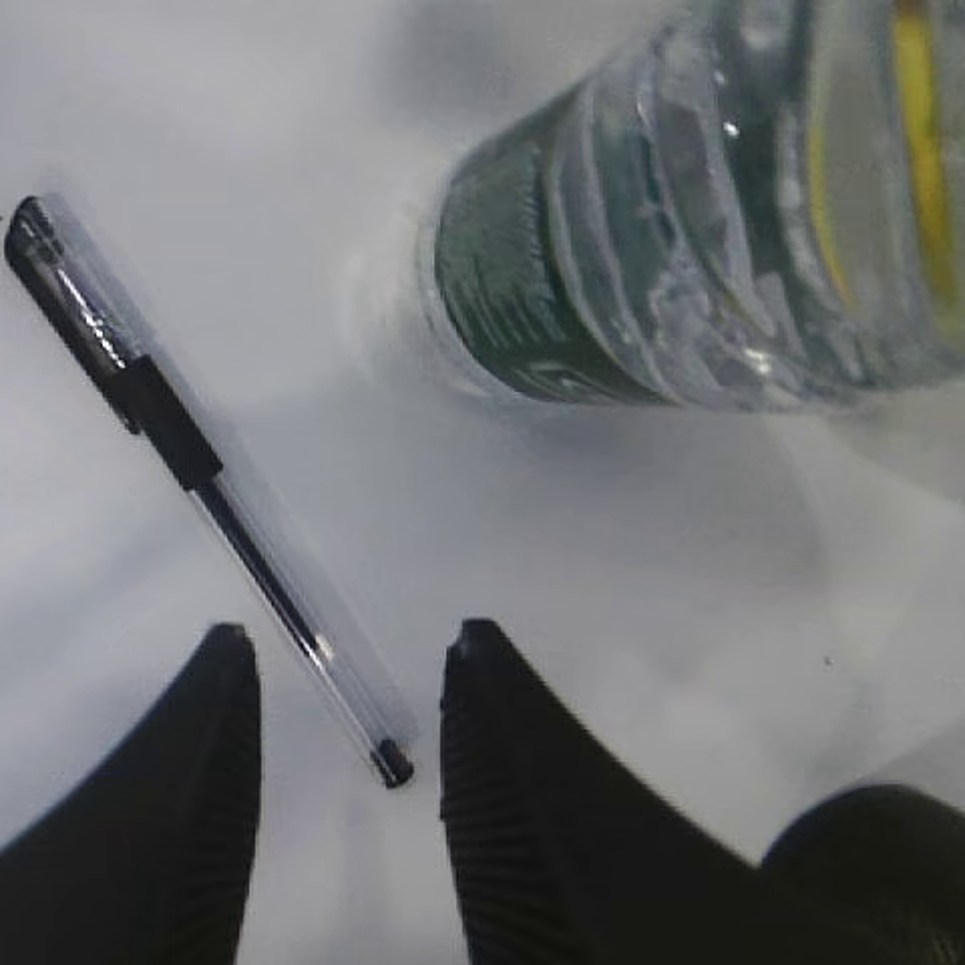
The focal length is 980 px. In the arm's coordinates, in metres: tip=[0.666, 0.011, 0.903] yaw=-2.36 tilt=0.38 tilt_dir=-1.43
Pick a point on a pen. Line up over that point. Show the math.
Pen: pixel (53, 270)
Where the gripper would land: (230, 501)
Offset right in the picture ~ -0.036 m
Offset up in the picture ~ 0.051 m
Picture right, in the arm's axes = (cos(yaw), sin(yaw)) = (cos(-2.36), sin(-2.36)) = (-0.710, -0.704)
Picture up, in the arm's axes = (-sin(yaw), cos(yaw)) = (0.704, -0.710)
Move = offset right * picture right + offset up * picture up = -0.036 * (-0.710, -0.704) + 0.051 * (0.704, -0.710) = (0.061, -0.011) m
Target = tip + move = (0.666, 0.011) + (0.061, -0.011) = (0.727, 0.000) m
Distance to move = sqrt(0.061**2 + (-0.011)**2) = 0.062 m
Lined up to begin with (within 0.02 m)? 0.062 >= 0.02, so no
